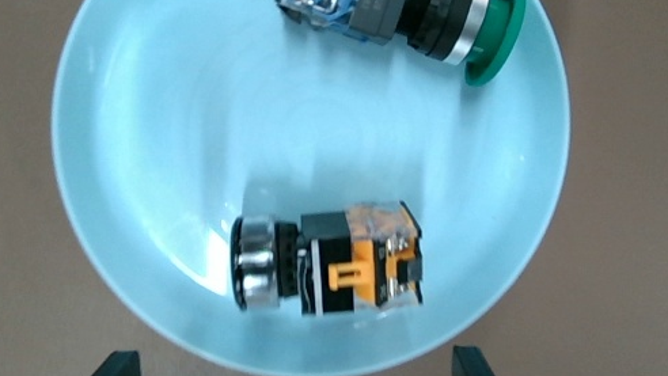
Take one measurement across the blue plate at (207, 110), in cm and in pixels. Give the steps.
Actual size ≈ 18.2 cm
Edges: (53, 124), (568, 124)
Apparent size = 568 - 53 = 515 px
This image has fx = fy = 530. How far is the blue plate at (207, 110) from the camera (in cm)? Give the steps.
Distance from the camera = focal length * actual size / apparent size = 530 * 18.2 / 515 = 18.7 cm
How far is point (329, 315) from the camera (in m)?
0.218
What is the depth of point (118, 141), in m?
0.197
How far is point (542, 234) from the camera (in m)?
0.202
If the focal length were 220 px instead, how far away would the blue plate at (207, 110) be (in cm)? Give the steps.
Distance from the camera = focal length * actual size / apparent size = 220 * 18.2 / 515 = 7.8 cm
